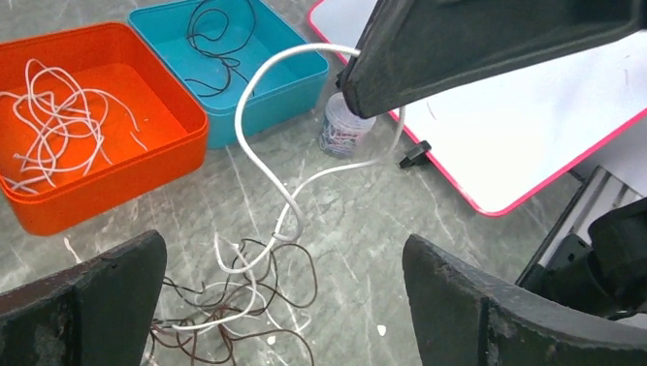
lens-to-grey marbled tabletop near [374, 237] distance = 0.457 m
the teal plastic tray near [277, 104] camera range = 0.484 m
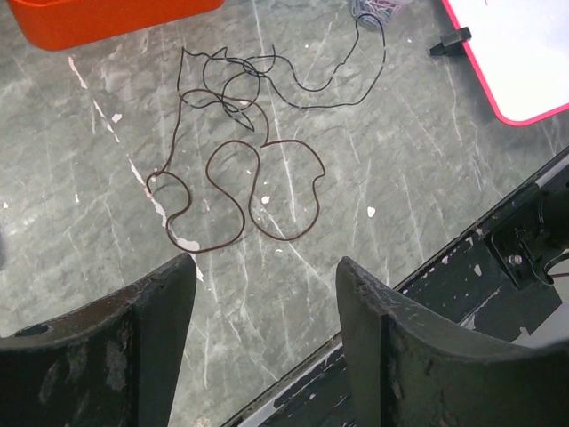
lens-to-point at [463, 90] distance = 0.454 m
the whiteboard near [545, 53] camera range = 0.394 m
